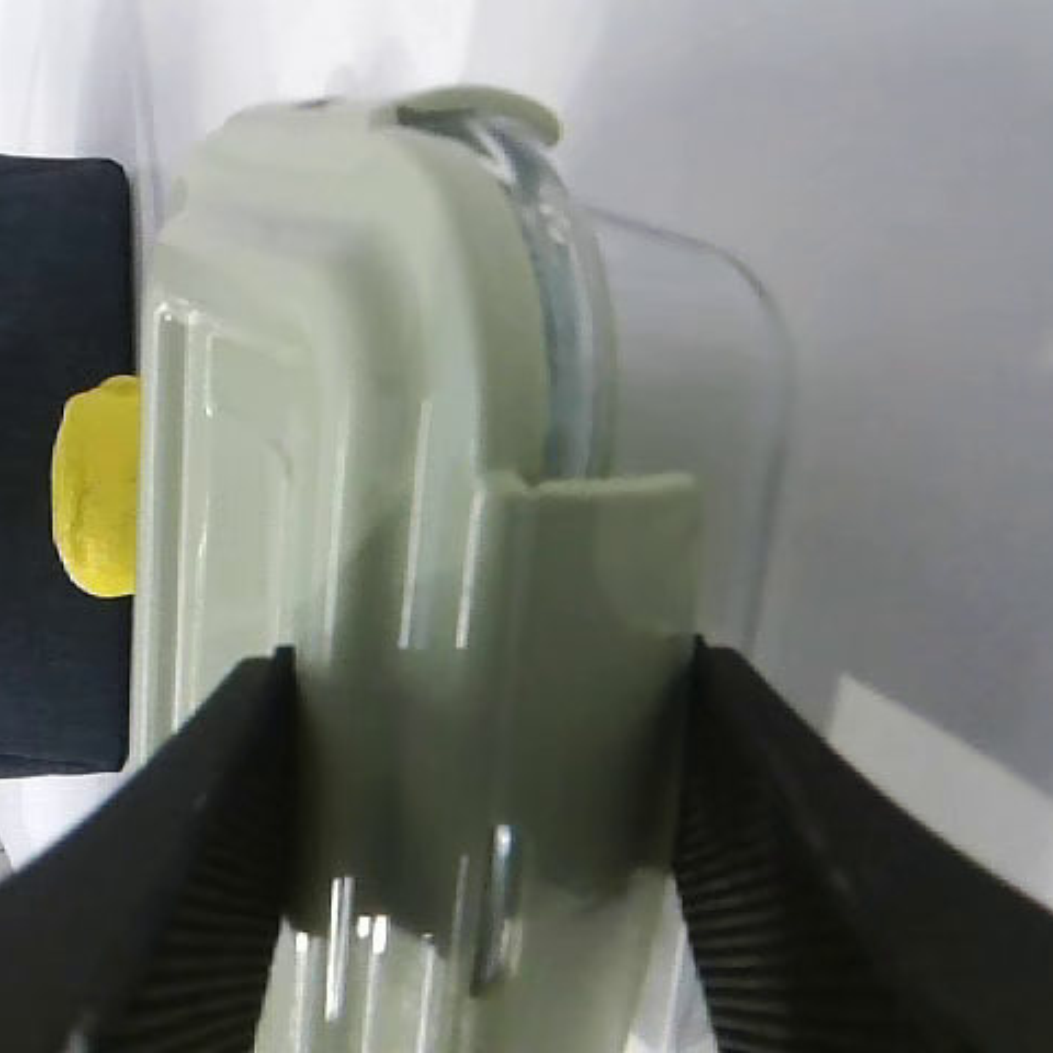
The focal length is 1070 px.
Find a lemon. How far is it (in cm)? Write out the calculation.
Position in the image: (99, 433)
Opposite edges: (90, 593), (98, 386)
Size in pixels = sqrt((98 - 90)^2 + (593 - 386)^2) = 207 px
Real size ≈ 6.3 cm
Depth = focal length * real size / size in pixels = 1070 * 6.3 / 207 = 32.6 cm
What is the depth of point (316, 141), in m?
0.116
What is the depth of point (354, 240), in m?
0.105
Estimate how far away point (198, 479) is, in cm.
14.2
